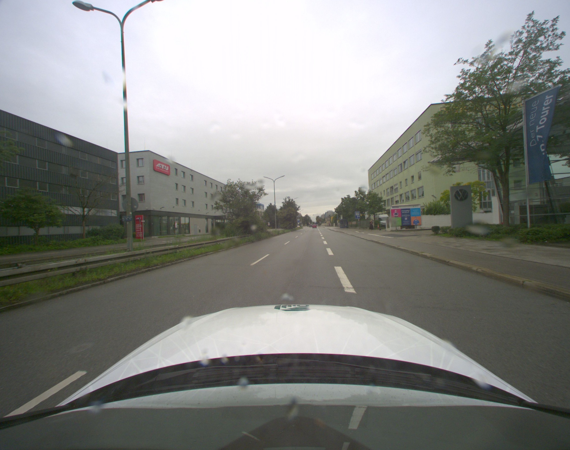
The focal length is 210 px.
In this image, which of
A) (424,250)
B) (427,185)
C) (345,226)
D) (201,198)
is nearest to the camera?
(424,250)

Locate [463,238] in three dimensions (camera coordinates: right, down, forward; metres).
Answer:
(11.55, 0.97, 14.13)

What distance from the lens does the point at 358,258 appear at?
30.8 feet

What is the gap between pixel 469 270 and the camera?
6.79m

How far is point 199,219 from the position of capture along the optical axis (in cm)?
5306

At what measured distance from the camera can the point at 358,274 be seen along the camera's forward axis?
620 cm

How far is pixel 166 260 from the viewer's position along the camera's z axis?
8.46m

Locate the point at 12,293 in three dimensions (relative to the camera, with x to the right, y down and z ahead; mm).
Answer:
(-5649, 1408, 4354)

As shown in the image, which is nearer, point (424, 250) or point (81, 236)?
point (424, 250)

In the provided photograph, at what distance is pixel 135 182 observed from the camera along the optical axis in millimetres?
37752

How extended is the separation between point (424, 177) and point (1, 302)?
44037mm

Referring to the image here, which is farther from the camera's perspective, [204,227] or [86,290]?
[204,227]

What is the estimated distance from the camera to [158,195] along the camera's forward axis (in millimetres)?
39485

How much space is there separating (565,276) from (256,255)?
32.7 feet

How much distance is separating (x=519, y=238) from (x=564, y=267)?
6.31 meters

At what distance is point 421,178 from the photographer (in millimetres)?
37819

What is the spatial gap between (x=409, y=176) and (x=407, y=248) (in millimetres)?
36577

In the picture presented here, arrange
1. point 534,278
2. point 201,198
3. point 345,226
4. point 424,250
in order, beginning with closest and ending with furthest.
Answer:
point 534,278 < point 424,250 < point 201,198 < point 345,226

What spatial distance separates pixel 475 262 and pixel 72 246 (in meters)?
30.3

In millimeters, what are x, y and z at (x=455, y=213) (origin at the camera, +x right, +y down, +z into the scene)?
(12651, -797, 16192)

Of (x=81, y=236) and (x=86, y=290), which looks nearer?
(x=86, y=290)

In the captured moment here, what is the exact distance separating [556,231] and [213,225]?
2393 inches

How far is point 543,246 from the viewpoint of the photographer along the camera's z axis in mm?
9087
